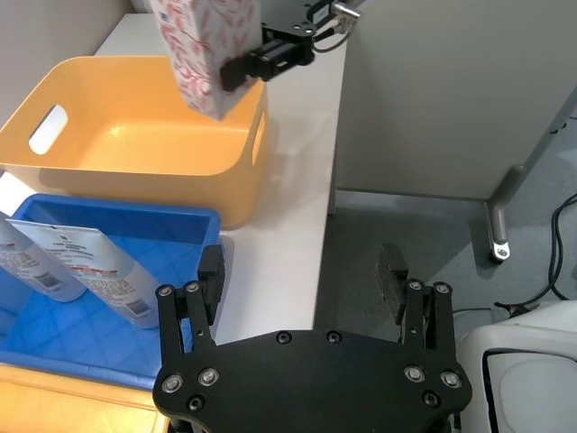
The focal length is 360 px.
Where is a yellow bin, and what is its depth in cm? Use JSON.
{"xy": [136, 152], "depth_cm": 49.7}
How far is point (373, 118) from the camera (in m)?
1.041
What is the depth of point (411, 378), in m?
0.108
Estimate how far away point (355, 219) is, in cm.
141.0
